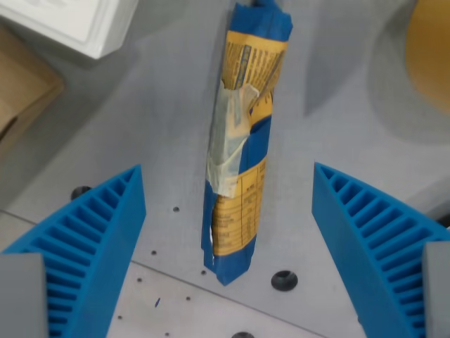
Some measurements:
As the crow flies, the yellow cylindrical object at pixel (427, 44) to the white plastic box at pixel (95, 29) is 148 millimeters.
